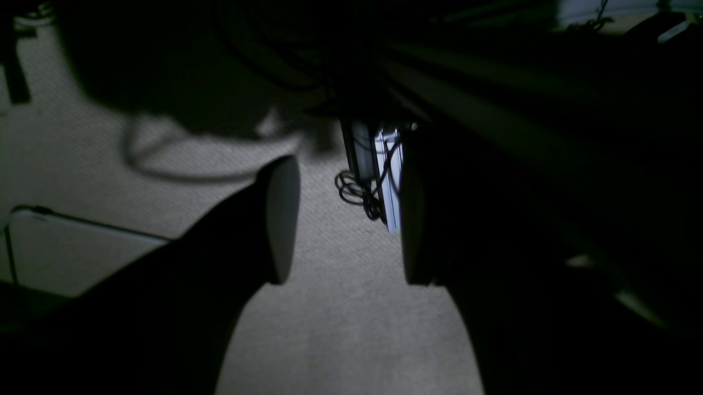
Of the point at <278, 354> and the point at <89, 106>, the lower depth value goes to the point at <89, 106>.
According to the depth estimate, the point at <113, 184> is 60.9 centimetres from the camera.
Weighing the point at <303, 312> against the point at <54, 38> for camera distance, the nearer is the point at <54, 38>.
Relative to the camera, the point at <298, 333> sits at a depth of 88.7 centimetres.
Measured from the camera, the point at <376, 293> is 81.3 centimetres away.
